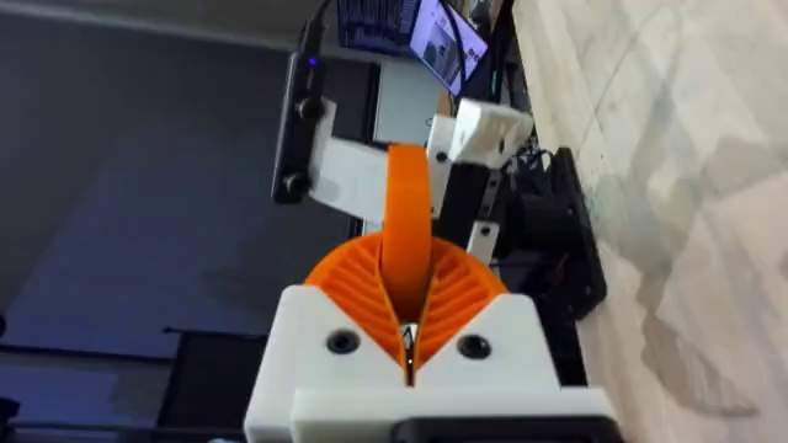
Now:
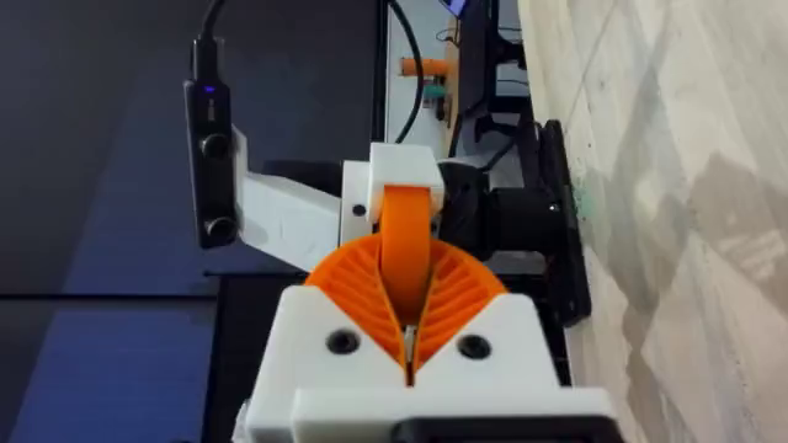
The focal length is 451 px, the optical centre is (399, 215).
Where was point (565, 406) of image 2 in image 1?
on the gripper
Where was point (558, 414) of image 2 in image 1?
on the gripper
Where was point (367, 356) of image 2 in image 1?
on the gripper
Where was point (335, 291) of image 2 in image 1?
on the gripper
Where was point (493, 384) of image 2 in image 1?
on the gripper
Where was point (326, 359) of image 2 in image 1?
on the gripper
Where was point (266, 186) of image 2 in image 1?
moved
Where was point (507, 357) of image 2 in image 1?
on the gripper
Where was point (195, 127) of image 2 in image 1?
moved
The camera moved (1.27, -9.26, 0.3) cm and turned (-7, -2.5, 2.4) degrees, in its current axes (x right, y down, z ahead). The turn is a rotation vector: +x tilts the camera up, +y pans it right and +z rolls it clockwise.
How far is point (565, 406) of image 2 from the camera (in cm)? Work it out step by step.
In image 1: it moves with the camera, so can't triangulate
Estimated depth ≈ 8.9 cm
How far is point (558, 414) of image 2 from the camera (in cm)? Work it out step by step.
In image 1: it moves with the camera, so can't triangulate
Estimated depth ≈ 8.8 cm
